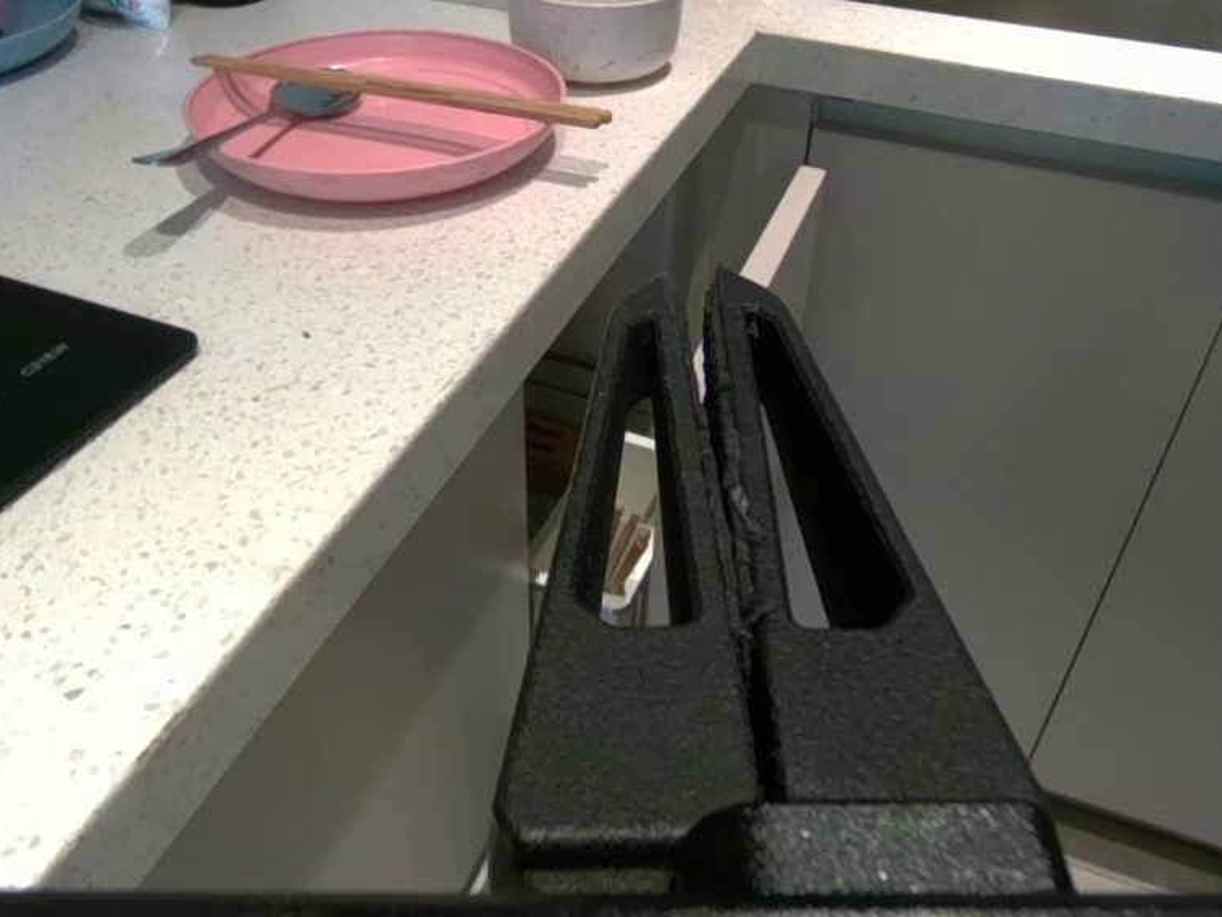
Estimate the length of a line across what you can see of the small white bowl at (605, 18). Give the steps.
True size ≈ 10.4 cm
Opposite edges: (510, 18), (680, 18)
Apparent size = 680 - 510 = 170 px
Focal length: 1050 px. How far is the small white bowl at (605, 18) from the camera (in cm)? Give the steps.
Depth = focal length · true size / apparent size = 1050 · 10.4 / 170 = 64.2 cm
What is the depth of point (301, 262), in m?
0.477
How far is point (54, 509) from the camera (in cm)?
34.4
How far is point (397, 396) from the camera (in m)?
0.399
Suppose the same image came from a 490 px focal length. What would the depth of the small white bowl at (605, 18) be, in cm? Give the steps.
Depth = focal length · true size / apparent size = 490 · 10.4 / 170 = 30.0 cm
